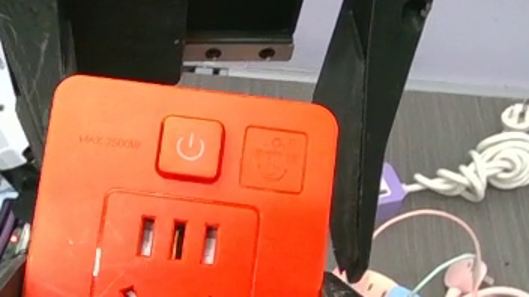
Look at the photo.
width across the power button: 0.5 inches
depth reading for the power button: 5.2 inches
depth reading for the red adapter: 5.2 inches
